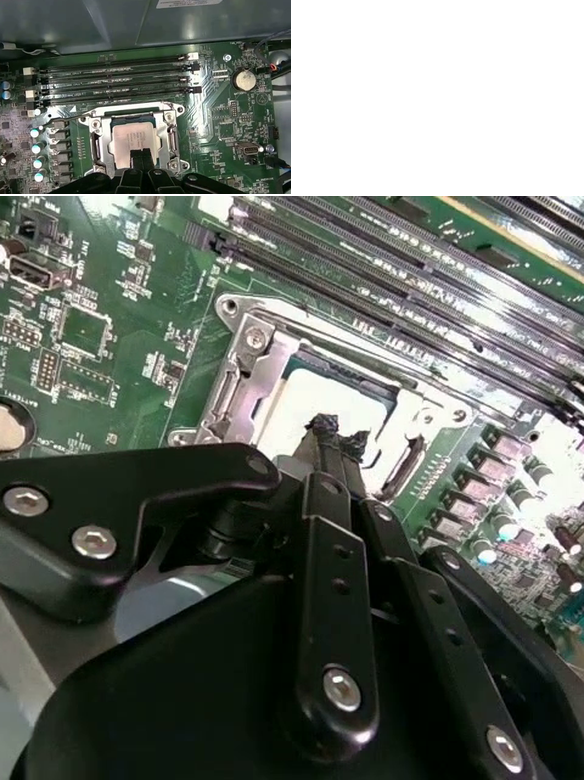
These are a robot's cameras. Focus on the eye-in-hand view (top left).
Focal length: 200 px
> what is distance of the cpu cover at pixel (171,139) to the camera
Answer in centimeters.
About 18.9 centimeters.
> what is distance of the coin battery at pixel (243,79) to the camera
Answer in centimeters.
About 19.2 centimeters.
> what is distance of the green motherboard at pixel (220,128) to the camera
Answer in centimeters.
About 19.7 centimeters.
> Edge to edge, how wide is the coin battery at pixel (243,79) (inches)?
About 0.9 inches.
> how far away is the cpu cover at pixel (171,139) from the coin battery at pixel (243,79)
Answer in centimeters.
Around 9.0 centimeters.
